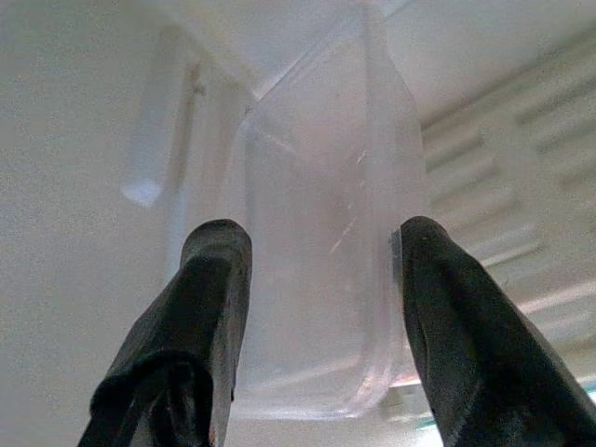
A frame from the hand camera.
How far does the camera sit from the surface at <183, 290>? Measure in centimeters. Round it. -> 7 centimeters
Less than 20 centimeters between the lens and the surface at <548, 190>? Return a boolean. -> false
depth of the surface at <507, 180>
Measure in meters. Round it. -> 0.29 meters
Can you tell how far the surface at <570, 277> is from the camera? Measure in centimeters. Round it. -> 25 centimeters
